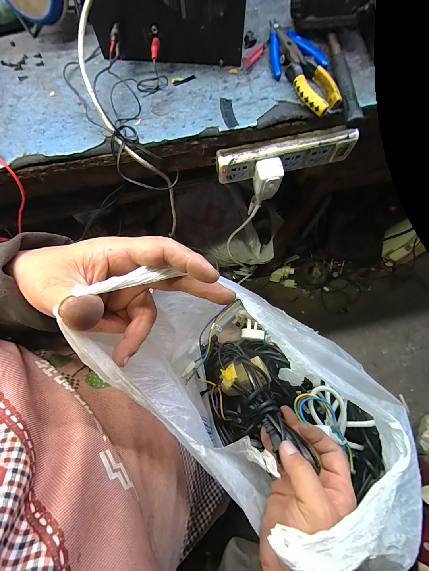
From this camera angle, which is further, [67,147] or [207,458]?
[67,147]

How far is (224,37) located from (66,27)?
0.262 meters

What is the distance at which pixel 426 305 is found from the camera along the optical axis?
42.38 inches

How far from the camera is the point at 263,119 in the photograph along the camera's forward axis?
341mm

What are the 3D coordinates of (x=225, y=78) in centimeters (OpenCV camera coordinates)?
(1.7, -30.5, 36.7)

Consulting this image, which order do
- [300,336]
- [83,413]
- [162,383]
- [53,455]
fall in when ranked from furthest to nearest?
[300,336], [162,383], [83,413], [53,455]

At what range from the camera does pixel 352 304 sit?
1.083 m

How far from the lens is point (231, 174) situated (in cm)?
38.8

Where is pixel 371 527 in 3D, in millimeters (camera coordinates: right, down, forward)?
(120, 185, 190)

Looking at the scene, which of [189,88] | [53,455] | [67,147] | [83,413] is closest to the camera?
[53,455]

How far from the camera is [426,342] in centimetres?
104.0

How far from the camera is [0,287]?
193mm

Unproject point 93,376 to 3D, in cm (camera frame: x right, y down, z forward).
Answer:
(-12.8, 9.7, 26.5)

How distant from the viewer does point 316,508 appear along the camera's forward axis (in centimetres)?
22.0

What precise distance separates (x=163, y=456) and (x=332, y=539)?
0.154 metres

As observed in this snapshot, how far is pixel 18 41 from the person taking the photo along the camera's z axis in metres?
0.382

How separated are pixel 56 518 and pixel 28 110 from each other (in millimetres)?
463

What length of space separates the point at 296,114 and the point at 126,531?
18.74 inches

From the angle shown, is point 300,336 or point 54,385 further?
point 300,336

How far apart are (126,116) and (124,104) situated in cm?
2.4

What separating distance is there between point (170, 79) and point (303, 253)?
0.871 metres

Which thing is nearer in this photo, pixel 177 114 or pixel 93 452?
pixel 93 452

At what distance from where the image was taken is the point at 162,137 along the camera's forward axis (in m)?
0.334
